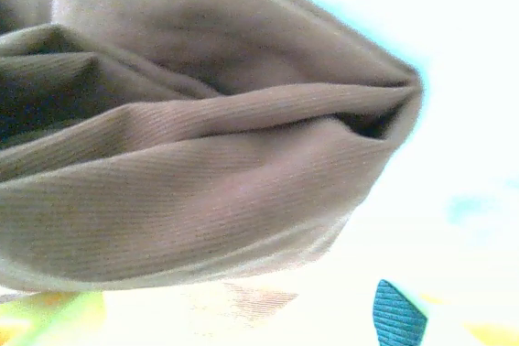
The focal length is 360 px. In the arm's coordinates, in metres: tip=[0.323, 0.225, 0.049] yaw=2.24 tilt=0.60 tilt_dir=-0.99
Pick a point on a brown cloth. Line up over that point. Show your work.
Brown cloth: at (144, 130)
Spot straight below the gripper: (302, 231)
Offset right in the image ≈ -0.017 m
Offset up in the image ≈ 0.046 m
Image right, in the arm's axes = (cos(yaw), sin(yaw)) = (cos(2.24), sin(2.24)) = (-0.620, 0.784)
Image up, in the arm's axes = (-sin(yaw), cos(yaw)) = (-0.784, -0.620)
Move = offset right × image right + offset up × image up = -0.017 × (-0.620, 0.784) + 0.046 × (-0.784, -0.620) = (-0.026, -0.042) m
Goal = tip + move = (0.323, 0.225) + (-0.026, -0.042) = (0.297, 0.183) m
Distance to move = √((-0.026)² + (-0.042)²) = 0.049 m
Lined up before moving (within 0.02 m)? 0.049 ≥ 0.02, so no
